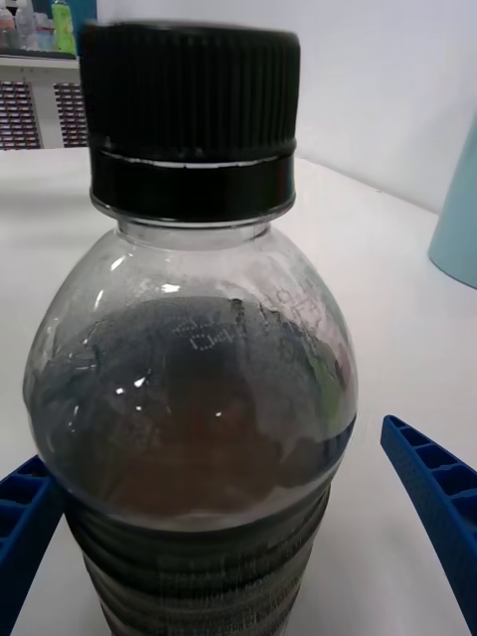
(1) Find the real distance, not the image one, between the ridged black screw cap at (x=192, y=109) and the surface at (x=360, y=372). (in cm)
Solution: Around 23.5 cm
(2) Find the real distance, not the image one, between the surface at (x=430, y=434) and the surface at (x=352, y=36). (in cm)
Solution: Around 67.1 cm
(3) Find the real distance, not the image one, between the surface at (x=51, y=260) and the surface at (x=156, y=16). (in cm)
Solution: Around 134.7 cm
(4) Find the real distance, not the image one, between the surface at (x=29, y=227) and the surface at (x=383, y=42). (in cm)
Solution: Around 57.4 cm
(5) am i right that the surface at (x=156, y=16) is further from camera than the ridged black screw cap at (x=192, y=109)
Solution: Yes
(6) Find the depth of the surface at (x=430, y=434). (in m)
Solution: Around 0.229 m
